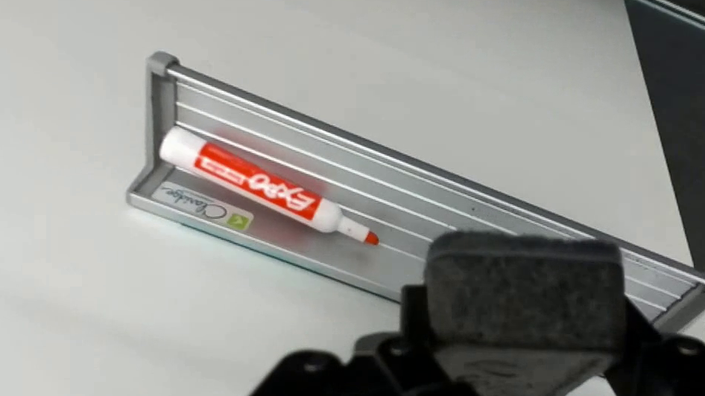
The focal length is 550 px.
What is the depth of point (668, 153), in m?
1.423
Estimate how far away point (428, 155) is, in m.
0.427
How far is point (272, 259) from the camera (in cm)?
28.8
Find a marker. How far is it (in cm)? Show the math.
Position in the image: (262, 181)
Edge pixels: (164, 140), (377, 243)
Apparent size = √((377 − 164)² + (243 − 140)²) = 237 px
True size ≈ 11.8 cm
Depth = focal length × true size / apparent size = 550 × 11.8 / 237 = 27.4 cm
